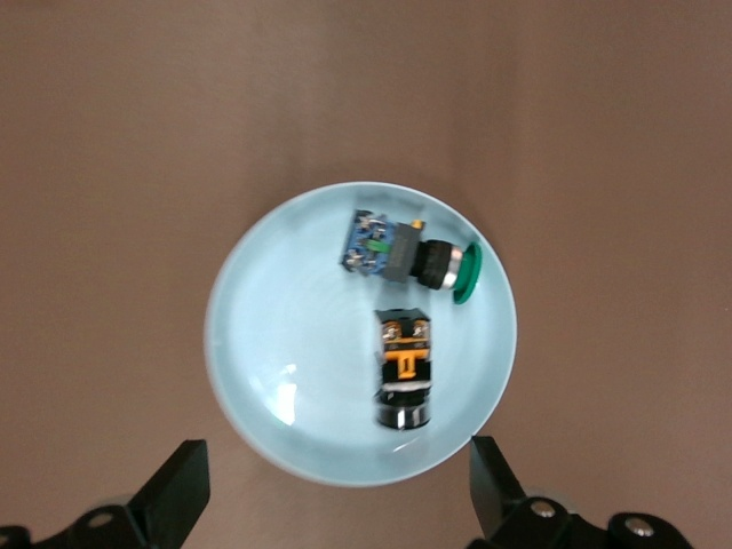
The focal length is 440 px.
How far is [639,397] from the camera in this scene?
0.30m

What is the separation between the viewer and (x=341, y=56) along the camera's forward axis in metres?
0.26

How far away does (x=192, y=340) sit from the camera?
0.27 m

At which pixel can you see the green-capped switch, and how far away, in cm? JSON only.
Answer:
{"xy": [413, 256], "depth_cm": 25.2}

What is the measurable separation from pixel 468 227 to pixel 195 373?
0.19 metres

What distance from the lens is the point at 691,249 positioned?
0.975 ft

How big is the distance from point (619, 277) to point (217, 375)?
0.868 ft

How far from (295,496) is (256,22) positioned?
0.30 metres

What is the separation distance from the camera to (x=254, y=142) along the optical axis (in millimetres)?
264

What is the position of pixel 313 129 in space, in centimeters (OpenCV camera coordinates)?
(-3.4, -9.0, 26.6)

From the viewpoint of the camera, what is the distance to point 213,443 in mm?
282

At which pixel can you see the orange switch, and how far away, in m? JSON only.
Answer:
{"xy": [404, 384], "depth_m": 0.254}

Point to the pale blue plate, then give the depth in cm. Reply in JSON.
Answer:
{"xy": [263, 378], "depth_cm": 27.7}

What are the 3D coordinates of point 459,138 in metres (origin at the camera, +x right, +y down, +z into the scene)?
(0.056, -0.087, 0.275)

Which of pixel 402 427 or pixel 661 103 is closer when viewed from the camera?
pixel 402 427

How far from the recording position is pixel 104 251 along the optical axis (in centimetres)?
26.3

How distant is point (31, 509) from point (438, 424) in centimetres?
26.1

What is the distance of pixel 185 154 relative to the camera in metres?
0.26

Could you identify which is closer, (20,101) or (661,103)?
(20,101)
